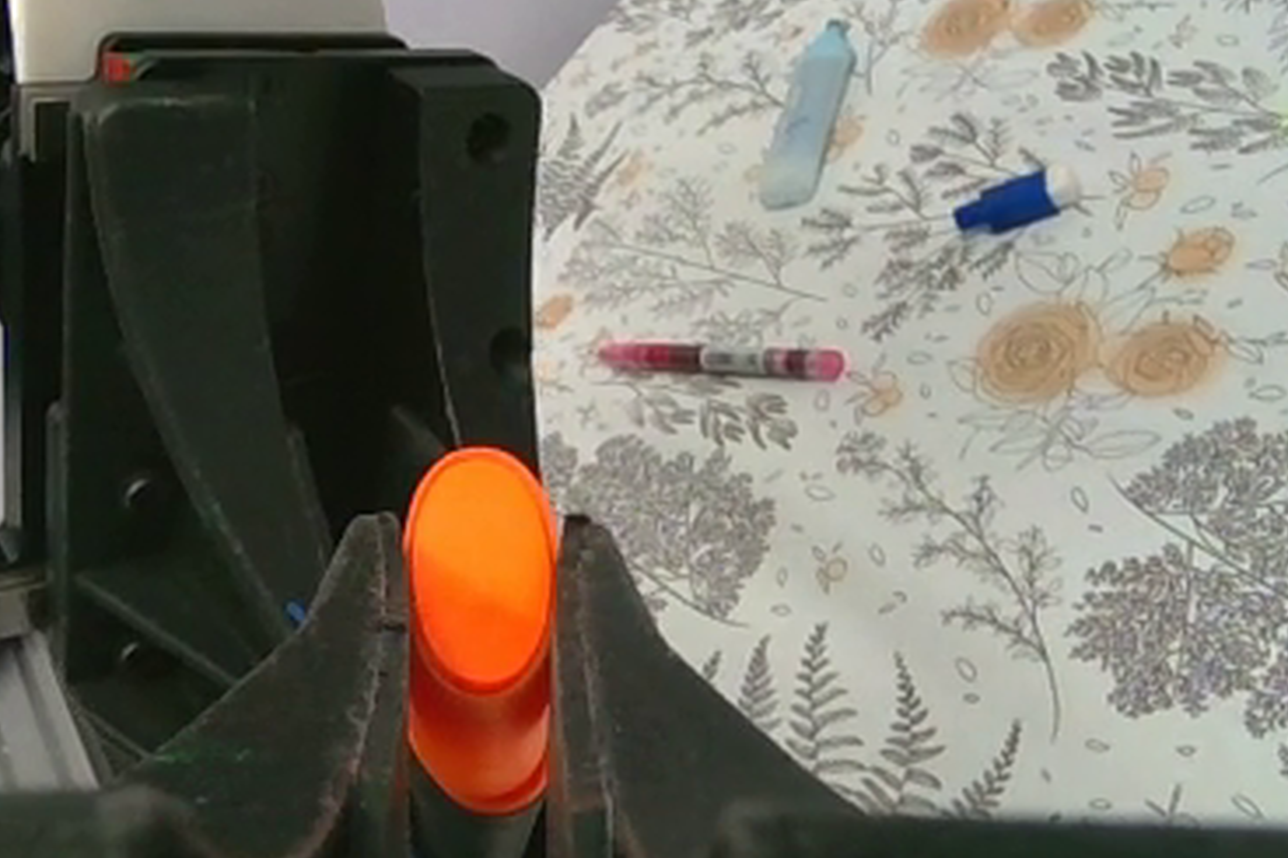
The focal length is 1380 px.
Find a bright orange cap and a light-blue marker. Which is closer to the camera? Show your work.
Bright orange cap: at (481, 523), depth: about 13.3 cm
Light-blue marker: at (824, 71), depth: about 57.0 cm
Compare the depths: 13.3 < 57.0
Closer to the camera: bright orange cap
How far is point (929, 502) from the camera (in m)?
0.42
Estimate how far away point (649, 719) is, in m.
0.09
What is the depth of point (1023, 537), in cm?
39.4
